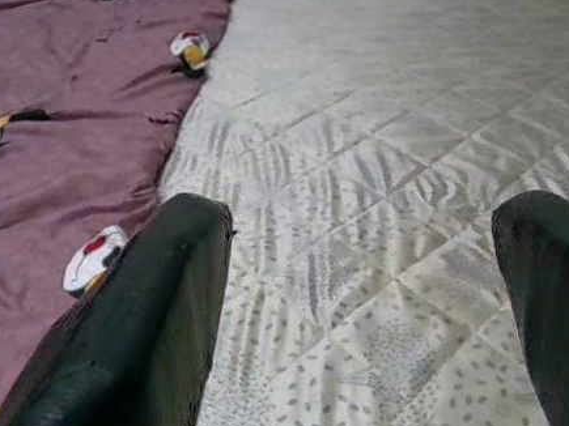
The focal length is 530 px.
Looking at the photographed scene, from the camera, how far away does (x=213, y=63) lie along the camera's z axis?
0.862 m

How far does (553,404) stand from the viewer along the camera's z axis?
0.266ft

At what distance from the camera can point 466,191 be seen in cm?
62.7

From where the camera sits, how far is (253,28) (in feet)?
3.129

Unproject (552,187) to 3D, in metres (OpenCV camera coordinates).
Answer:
(0.328, -0.031, 0.626)

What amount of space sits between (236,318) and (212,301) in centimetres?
42.4

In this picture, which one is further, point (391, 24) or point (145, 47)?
point (391, 24)

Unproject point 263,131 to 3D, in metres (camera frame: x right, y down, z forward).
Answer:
(-0.027, -0.112, 0.724)

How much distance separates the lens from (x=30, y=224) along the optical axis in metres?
0.565

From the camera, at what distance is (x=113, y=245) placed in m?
0.542

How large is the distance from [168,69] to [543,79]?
0.591 m

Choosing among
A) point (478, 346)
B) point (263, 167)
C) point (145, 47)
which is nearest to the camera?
point (478, 346)

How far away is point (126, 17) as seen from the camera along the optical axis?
3.007ft

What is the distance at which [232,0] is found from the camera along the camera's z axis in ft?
3.430

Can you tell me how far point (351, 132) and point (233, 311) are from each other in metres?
0.319

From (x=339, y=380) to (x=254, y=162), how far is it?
310 mm

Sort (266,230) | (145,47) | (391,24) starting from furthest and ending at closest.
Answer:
(391,24)
(145,47)
(266,230)

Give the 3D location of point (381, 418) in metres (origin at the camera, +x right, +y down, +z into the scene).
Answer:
(0.078, 0.164, 0.434)

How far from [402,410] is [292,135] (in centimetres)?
39.3

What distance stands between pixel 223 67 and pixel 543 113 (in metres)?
0.497

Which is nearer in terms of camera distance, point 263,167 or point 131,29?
point 263,167

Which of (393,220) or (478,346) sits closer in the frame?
(478,346)

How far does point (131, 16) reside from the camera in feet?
3.019
